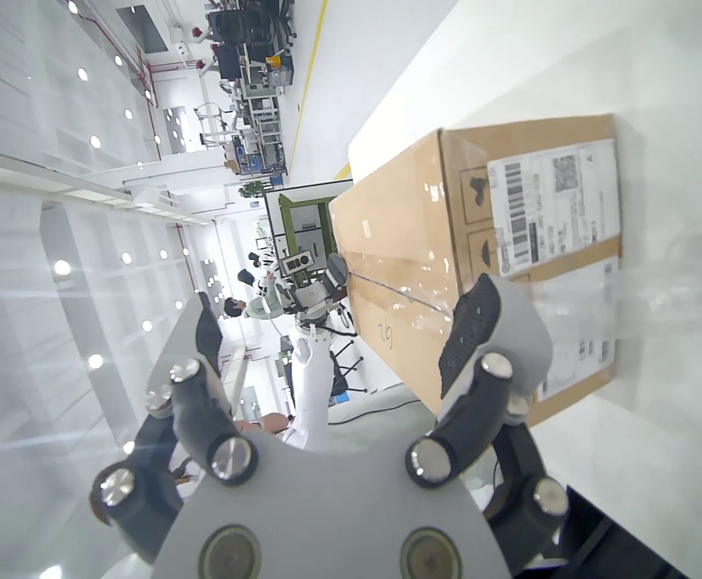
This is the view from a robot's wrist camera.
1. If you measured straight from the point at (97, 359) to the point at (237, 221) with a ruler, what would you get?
4.15 m
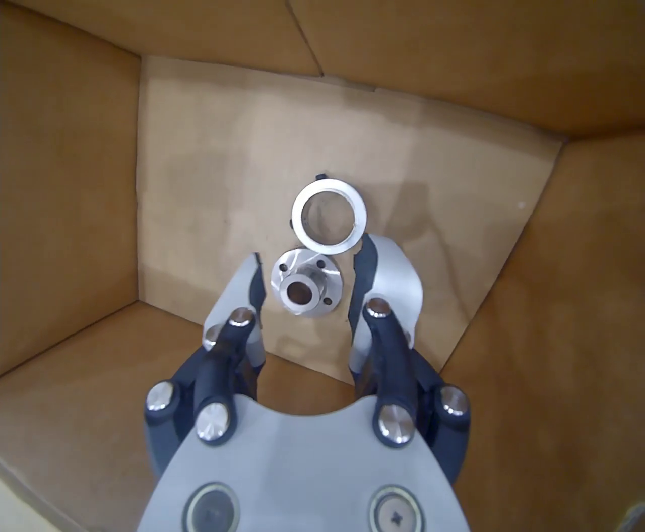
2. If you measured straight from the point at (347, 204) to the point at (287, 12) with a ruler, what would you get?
0.10 m
